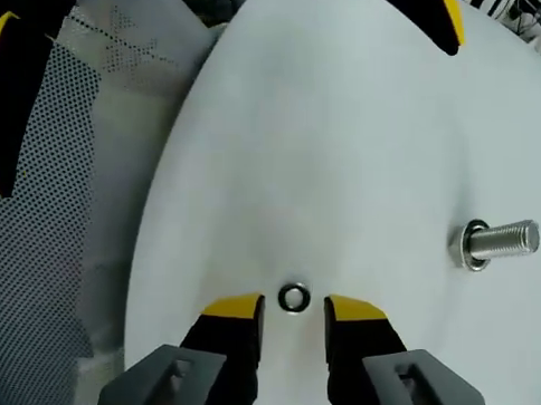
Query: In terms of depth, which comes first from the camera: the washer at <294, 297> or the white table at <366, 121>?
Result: the washer
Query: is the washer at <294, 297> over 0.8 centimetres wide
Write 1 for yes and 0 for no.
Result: 1
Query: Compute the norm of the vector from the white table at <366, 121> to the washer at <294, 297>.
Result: about 12.7 centimetres
